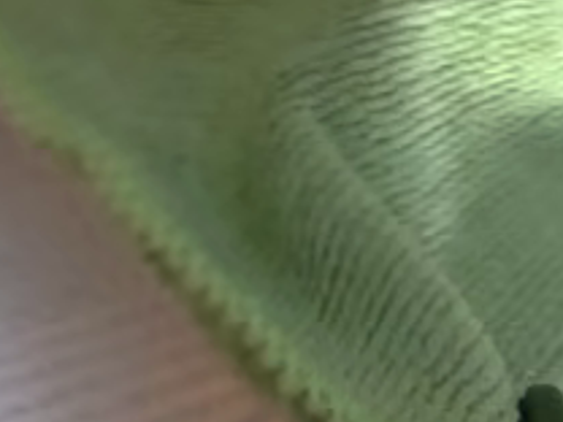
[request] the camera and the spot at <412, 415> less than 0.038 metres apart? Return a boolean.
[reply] false
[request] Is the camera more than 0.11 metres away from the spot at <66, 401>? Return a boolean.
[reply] true
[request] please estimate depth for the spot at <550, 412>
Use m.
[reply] 0.083 metres
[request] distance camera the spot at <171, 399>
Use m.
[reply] 0.257 metres
